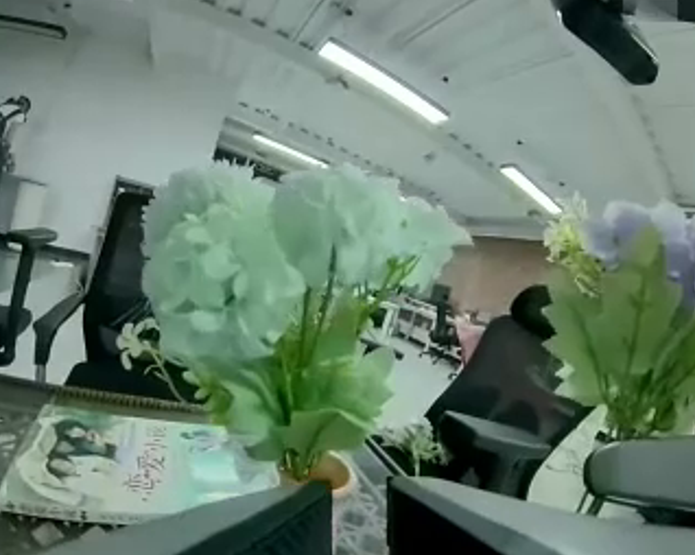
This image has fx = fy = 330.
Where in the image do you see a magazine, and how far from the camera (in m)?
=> 116,464, 0.28 m
